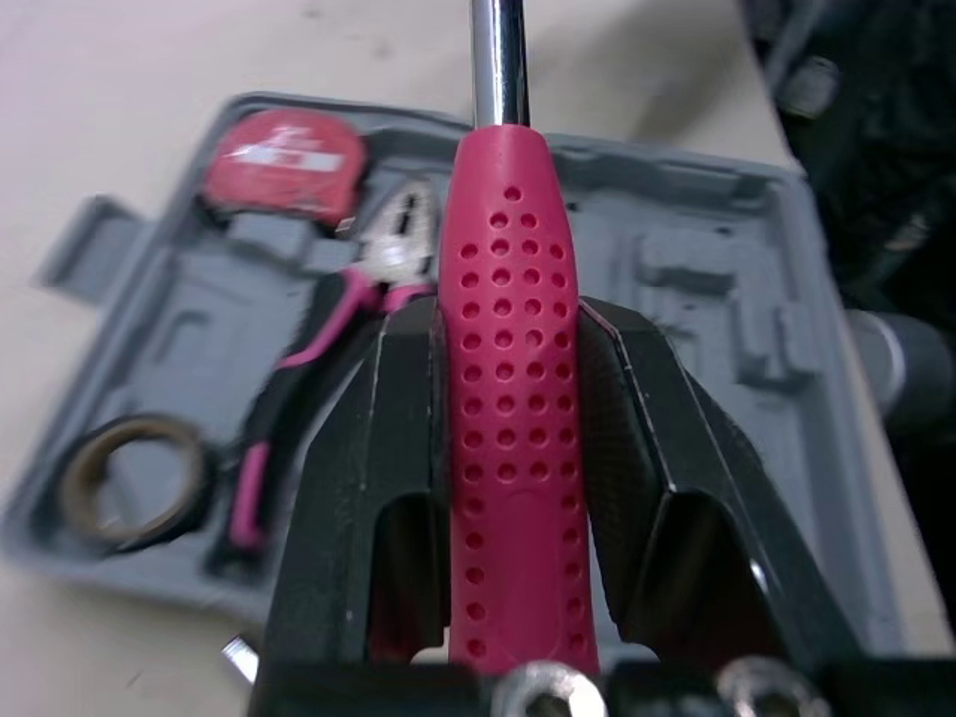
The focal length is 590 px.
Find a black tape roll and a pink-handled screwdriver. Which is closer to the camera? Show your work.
Black tape roll: pixel (84, 466), depth ≈ 17.1 cm
Pink-handled screwdriver: pixel (510, 280), depth ≈ 8.6 cm
Depths: 8.6 < 17.1
Closer: pink-handled screwdriver
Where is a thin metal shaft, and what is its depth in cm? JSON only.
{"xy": [499, 70], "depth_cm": 9.7}
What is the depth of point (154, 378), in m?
0.20
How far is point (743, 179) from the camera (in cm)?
24.5
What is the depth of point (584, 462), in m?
0.08
